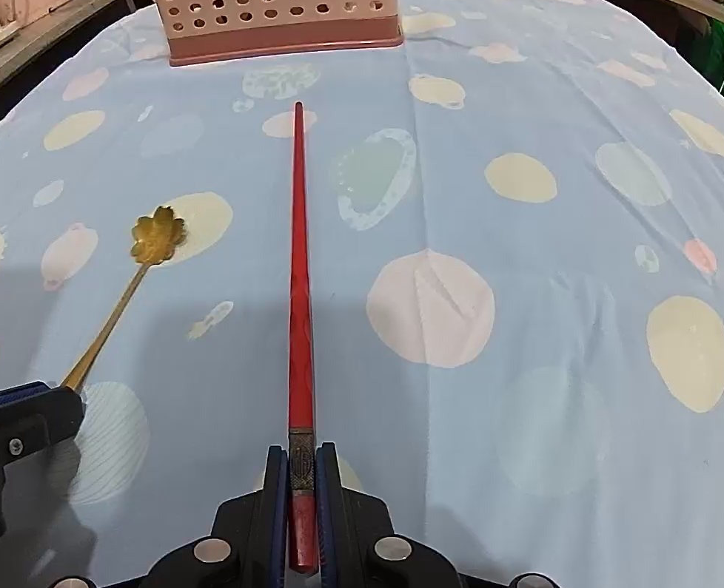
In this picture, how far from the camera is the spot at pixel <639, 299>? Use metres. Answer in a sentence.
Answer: I'd say 0.160 m.
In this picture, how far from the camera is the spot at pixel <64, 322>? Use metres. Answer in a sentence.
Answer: I'd say 0.168 m.
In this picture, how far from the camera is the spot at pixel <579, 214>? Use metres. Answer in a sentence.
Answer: I'd say 0.188 m.
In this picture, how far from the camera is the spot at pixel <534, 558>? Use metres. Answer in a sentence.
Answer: I'd say 0.107 m.
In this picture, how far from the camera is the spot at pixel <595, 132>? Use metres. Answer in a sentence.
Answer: I'd say 0.229 m.
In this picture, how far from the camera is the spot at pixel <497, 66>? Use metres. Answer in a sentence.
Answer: I'd say 0.278 m.
